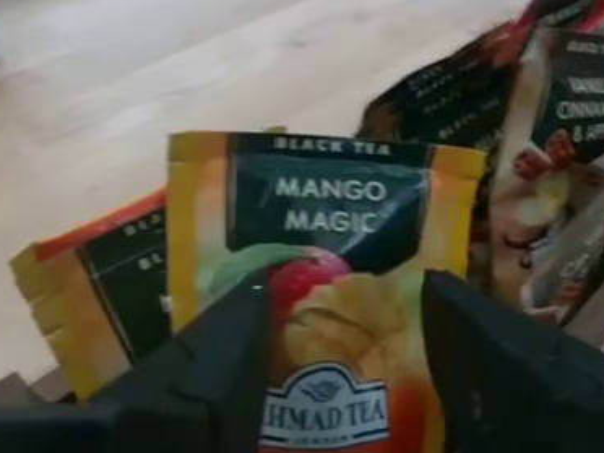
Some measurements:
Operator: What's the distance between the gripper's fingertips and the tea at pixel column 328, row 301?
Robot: around 1.4 centimeters
